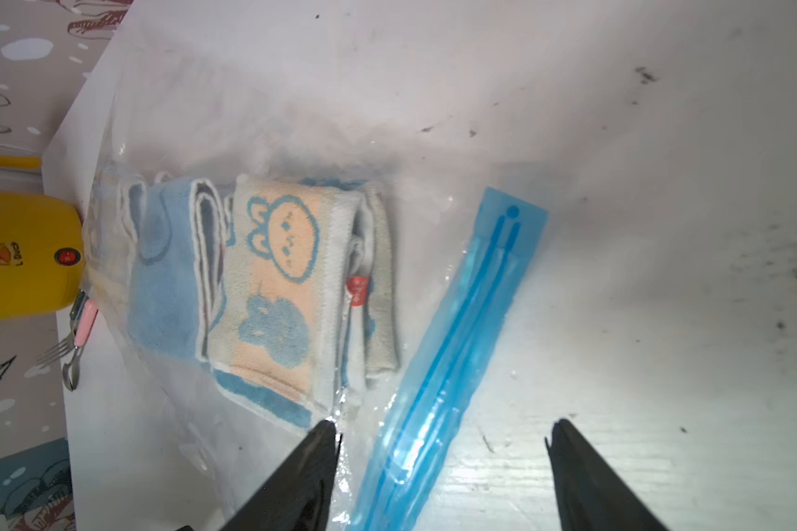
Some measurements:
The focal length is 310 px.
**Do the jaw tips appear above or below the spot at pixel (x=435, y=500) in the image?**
The jaw tips appear above the spot at pixel (x=435, y=500) in the image.

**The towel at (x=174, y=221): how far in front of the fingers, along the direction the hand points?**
Roughly 16.8cm.

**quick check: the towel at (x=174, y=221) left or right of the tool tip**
I'd say left.

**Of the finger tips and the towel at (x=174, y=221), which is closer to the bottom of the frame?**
The finger tips are nearer the bottom of the frame than the towel at (x=174, y=221).

